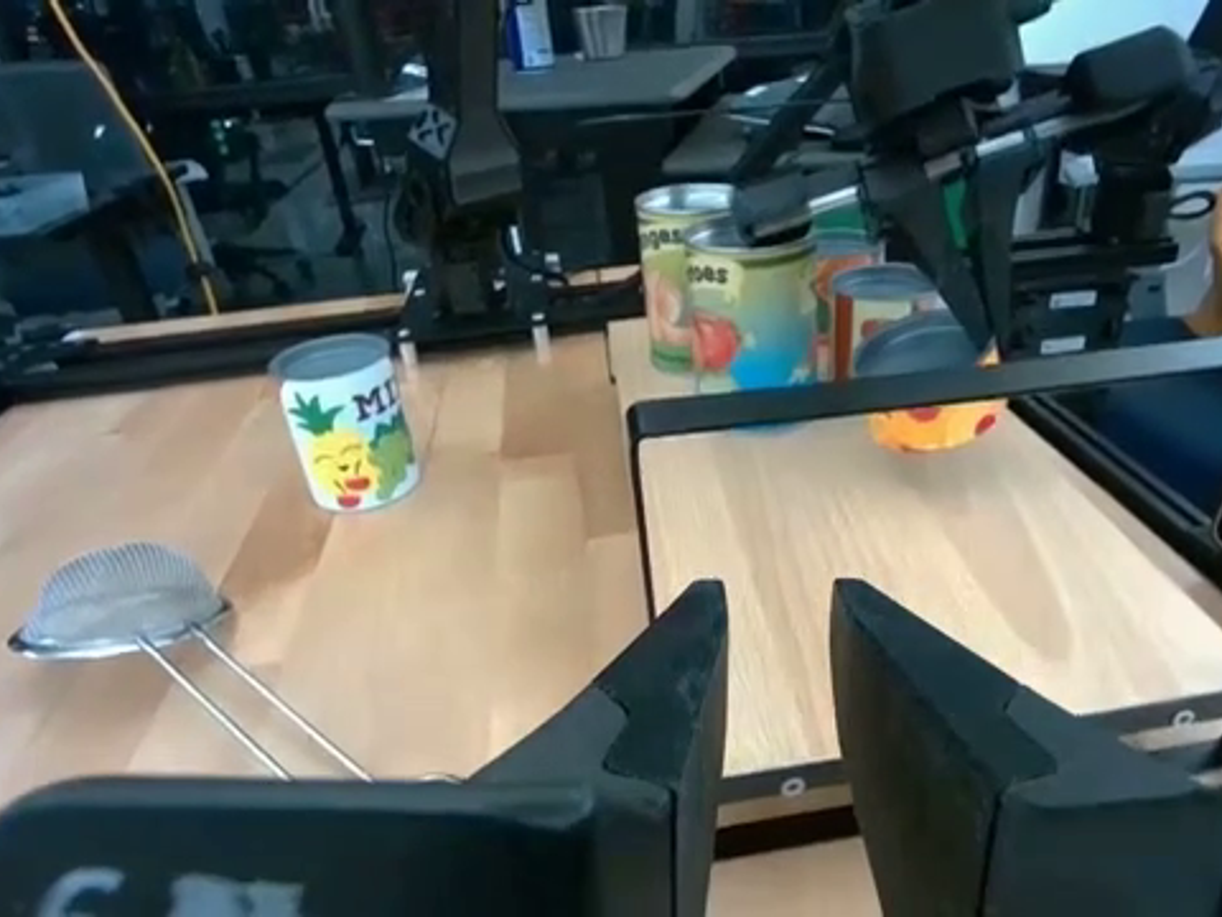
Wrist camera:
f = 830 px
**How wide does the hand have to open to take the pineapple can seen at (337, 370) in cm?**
5.9 cm

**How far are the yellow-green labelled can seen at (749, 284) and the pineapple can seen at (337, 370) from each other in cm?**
23.0 cm

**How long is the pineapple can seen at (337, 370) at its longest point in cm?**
9.9 cm

